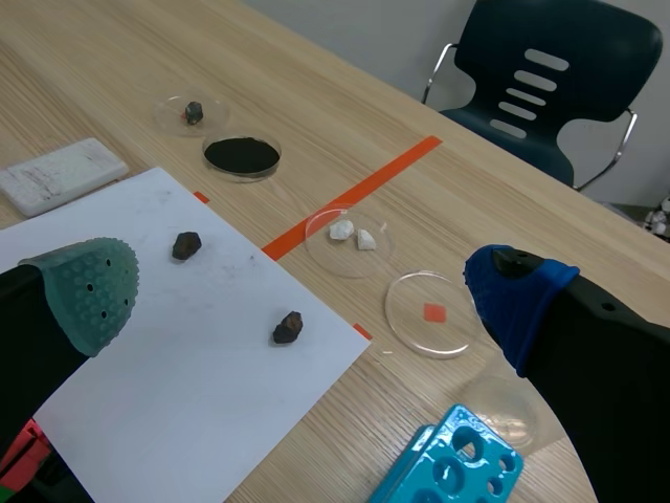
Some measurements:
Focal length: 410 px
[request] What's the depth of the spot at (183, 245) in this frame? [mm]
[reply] Around 363 mm
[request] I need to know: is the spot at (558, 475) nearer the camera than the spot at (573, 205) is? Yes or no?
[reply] Yes
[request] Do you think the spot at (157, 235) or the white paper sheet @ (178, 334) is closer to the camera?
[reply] The white paper sheet @ (178, 334)
